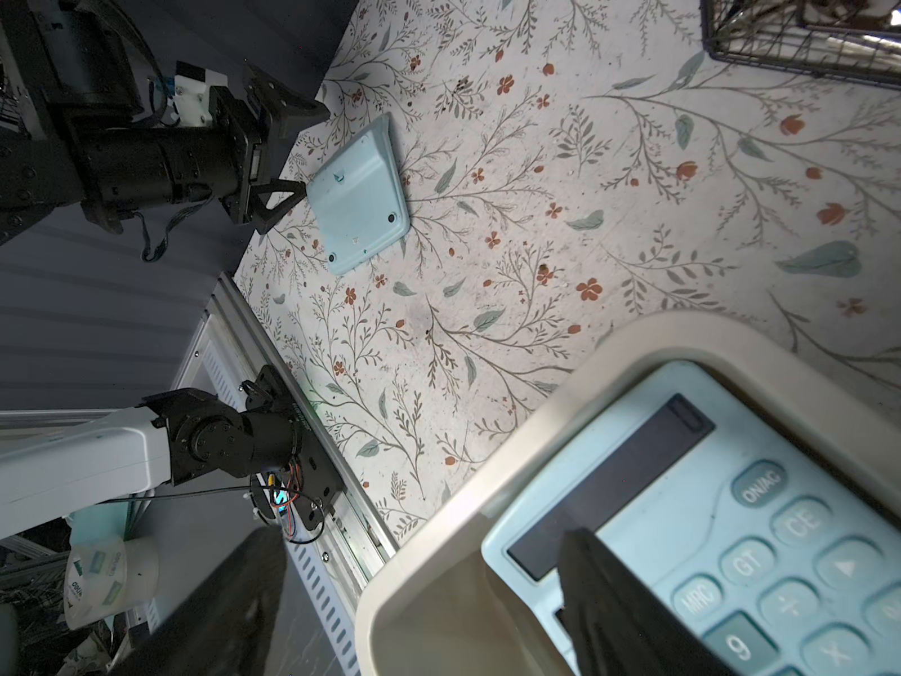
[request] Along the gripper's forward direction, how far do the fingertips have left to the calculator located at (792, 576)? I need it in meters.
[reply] 0.016
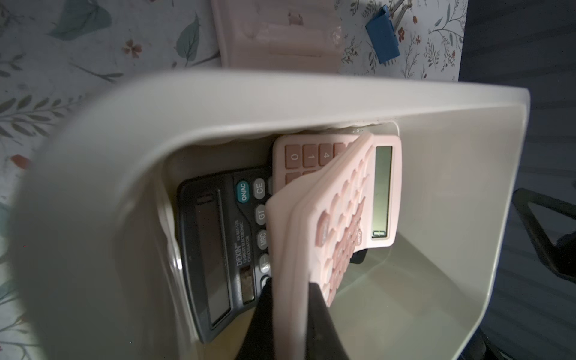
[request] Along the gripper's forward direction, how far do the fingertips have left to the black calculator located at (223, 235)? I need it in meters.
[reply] 0.059
